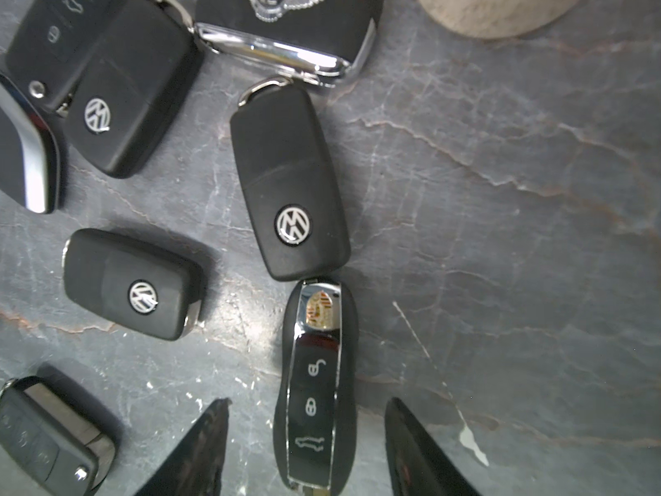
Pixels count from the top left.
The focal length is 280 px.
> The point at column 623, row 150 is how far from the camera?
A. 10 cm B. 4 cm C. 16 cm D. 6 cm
A.
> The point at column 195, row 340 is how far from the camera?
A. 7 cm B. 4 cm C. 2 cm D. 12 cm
D.
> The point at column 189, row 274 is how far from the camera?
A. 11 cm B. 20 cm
A.
